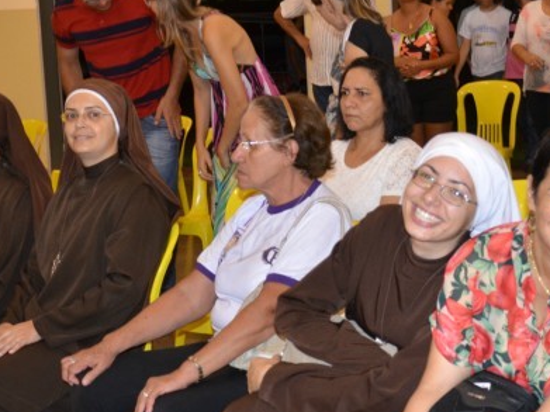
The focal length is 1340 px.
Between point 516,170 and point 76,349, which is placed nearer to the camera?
point 76,349

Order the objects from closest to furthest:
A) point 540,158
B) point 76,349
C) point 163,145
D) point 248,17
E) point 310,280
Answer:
point 540,158 < point 310,280 < point 76,349 < point 163,145 < point 248,17

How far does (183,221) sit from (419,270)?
2.76 metres

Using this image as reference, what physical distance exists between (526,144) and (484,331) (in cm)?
688

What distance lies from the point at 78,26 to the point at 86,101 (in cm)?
257

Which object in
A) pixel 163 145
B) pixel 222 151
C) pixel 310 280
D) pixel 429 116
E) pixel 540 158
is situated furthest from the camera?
pixel 429 116

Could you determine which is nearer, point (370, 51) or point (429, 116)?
point (370, 51)

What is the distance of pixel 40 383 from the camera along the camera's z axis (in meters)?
3.82

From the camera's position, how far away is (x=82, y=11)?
650 centimetres

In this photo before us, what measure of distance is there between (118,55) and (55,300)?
8.52 ft

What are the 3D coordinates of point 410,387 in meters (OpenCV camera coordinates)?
(0.29, 0.39, 2.87)

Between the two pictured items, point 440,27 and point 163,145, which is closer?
point 163,145

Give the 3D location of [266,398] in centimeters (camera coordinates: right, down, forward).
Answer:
(-2, 44, 305)

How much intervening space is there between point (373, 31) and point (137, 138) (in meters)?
1.99

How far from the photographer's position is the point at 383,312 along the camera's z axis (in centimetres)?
309

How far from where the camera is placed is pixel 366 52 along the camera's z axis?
5.73 metres

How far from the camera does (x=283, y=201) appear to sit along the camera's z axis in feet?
12.1

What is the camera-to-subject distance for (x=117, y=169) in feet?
13.2

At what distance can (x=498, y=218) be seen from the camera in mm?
3040

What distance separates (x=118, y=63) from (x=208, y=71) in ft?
3.29

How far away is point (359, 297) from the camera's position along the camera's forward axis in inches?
125

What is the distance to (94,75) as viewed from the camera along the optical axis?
22.4ft

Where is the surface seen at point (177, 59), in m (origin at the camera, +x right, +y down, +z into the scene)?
(-0.44, -0.68, 6.27)
